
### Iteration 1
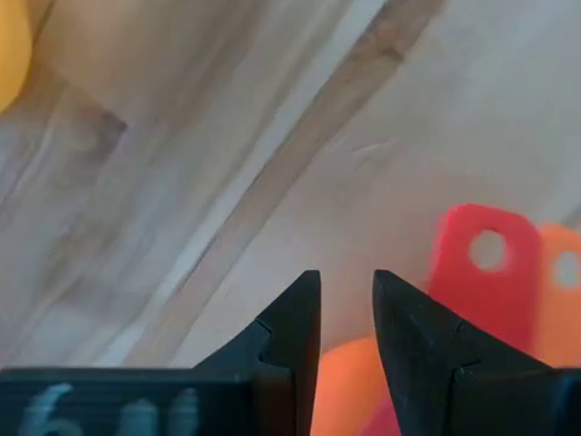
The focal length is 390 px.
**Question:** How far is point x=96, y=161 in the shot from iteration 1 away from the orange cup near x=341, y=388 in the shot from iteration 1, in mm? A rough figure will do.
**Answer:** 129


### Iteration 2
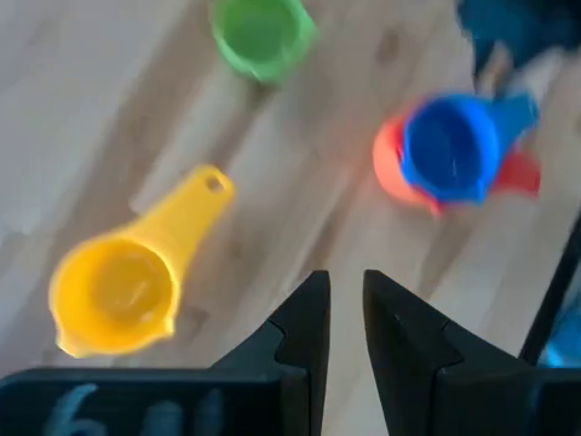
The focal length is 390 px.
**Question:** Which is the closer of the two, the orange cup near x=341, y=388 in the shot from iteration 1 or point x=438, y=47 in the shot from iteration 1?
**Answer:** point x=438, y=47 in the shot from iteration 1

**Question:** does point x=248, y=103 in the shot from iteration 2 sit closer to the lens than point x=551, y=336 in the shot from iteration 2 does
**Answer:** yes

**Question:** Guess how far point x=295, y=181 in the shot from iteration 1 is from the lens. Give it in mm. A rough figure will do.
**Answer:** 140

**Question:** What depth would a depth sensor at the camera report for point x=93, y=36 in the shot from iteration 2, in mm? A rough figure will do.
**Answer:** 284

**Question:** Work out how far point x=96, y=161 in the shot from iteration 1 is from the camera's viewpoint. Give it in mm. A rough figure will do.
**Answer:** 139

